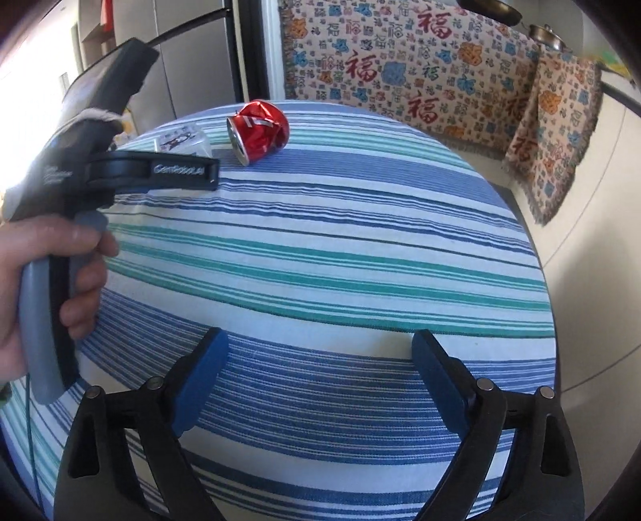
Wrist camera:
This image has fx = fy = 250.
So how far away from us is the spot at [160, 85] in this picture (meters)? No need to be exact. Maybe 0.85 meters.
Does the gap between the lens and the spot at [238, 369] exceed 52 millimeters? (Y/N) Y
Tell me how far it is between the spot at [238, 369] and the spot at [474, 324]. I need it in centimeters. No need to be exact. It's about 14 centimeters.
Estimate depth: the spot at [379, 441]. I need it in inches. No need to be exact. Somewhere near 4 inches.
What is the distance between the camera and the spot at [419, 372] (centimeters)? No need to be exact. Approximately 10 centimeters.
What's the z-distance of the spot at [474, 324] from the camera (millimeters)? It's 123 millimeters away.
